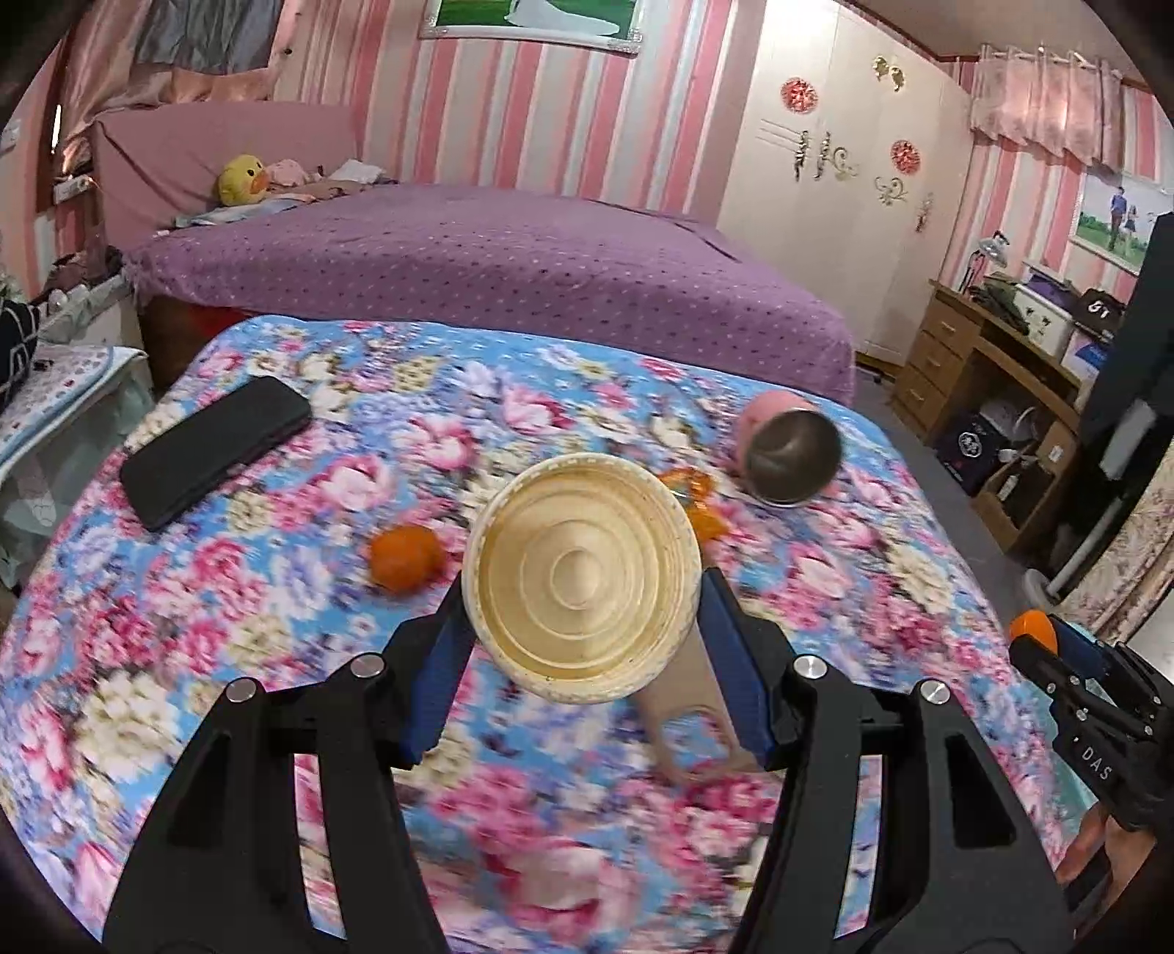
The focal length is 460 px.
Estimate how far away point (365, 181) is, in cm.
198.0
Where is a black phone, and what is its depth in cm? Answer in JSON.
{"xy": [213, 447], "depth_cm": 22.3}
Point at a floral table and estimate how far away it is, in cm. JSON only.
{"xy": [221, 661], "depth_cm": 14.2}
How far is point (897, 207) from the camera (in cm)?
182.4
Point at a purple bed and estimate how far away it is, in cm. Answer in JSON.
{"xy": [478, 256], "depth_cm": 85.6}
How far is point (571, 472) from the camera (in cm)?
11.3
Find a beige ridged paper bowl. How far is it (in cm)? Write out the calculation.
Location: (584, 577)
Endpoints: (513, 479), (655, 678)
Apparent span = √((655 − 513)² + (678 − 479)²) = 244 px
Actual span ≈ 5.7 cm
Depth = focal length × actual span / apparent span = 460 × 5.7 / 244 = 10.7 cm
